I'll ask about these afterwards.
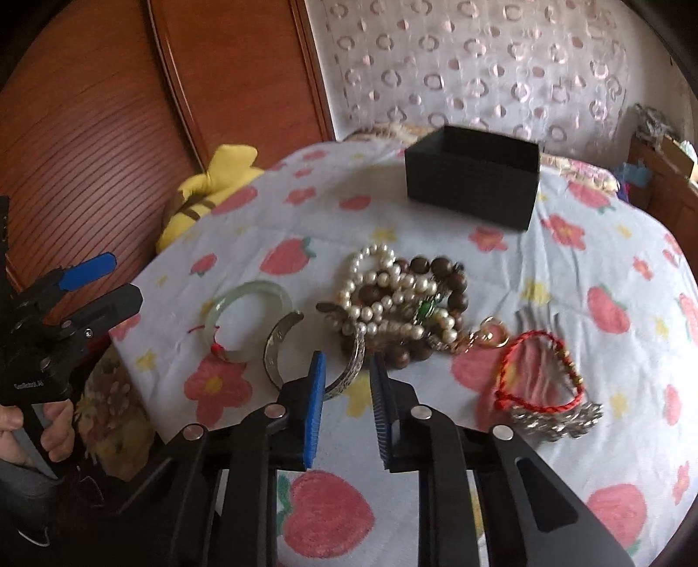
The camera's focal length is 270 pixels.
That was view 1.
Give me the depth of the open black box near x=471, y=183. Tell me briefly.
8.0 inches.
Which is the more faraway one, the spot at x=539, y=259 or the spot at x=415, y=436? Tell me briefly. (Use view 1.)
That's the spot at x=539, y=259.
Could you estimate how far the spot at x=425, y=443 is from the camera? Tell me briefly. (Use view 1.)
Looks like 2.6 inches.
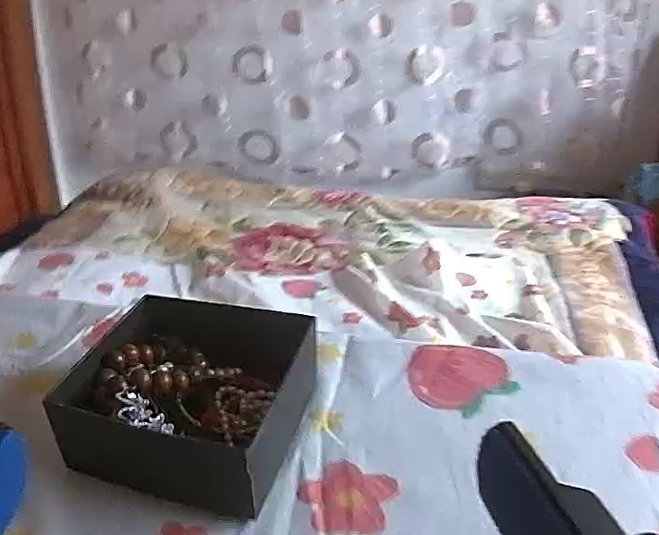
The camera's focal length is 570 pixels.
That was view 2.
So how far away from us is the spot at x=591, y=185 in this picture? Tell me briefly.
It's roughly 79.5 inches from the lens.
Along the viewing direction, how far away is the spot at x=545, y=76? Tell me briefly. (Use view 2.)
Depth: 74.2 inches.
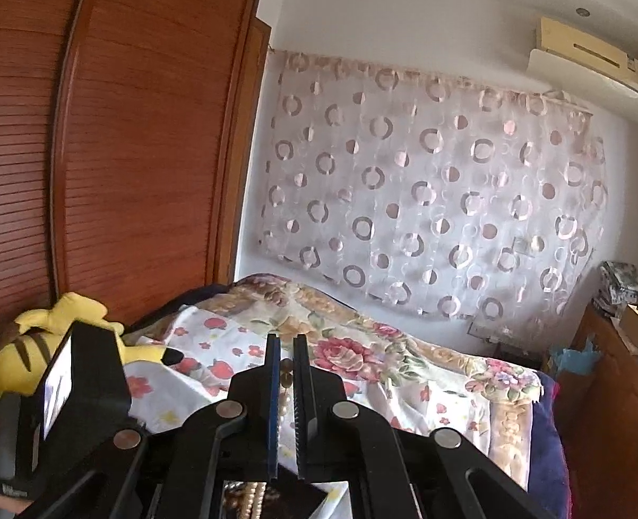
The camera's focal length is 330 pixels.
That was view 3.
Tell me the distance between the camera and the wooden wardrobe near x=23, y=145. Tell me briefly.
Roughly 20.4 inches.
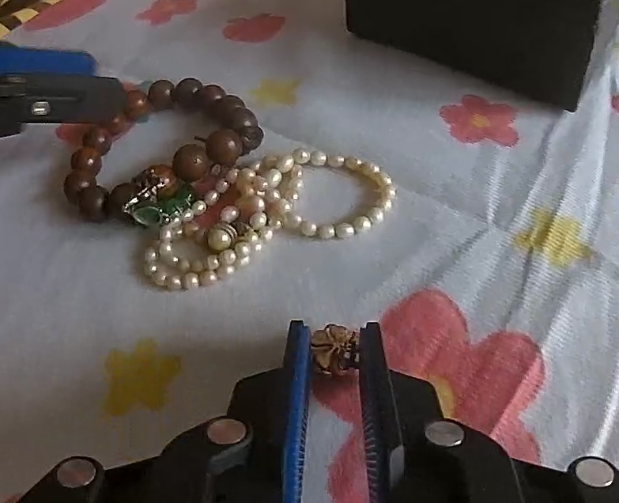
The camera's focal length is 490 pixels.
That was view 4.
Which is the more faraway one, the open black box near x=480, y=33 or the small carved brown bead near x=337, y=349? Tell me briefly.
The open black box sits farther back.
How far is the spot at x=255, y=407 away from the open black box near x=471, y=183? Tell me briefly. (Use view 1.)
About 9.4 inches.
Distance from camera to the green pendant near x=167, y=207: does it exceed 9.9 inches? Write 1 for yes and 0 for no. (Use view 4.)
0
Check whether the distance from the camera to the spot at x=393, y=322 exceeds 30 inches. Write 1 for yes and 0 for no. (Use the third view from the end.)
1
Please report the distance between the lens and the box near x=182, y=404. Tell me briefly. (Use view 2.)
That's 13.2 inches.
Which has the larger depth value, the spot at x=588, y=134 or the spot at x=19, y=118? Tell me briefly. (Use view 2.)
Farther: the spot at x=588, y=134
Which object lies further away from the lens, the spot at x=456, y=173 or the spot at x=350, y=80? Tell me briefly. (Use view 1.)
That's the spot at x=350, y=80.
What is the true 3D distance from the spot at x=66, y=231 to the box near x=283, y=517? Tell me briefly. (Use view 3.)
They're about 33.6 inches apart.
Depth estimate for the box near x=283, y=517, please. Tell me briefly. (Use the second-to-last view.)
The box near x=283, y=517 sits about 11.2 inches away.
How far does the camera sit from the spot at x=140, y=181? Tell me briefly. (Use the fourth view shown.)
The depth is 6.5 inches.
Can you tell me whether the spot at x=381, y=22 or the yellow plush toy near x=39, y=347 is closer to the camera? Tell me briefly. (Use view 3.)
It's the yellow plush toy near x=39, y=347.
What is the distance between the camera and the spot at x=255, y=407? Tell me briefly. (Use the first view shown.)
5.6 inches from the camera.
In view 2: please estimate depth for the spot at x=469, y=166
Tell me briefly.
That's 82.9 inches.
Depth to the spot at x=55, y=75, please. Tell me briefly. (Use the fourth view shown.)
6.1 inches from the camera.
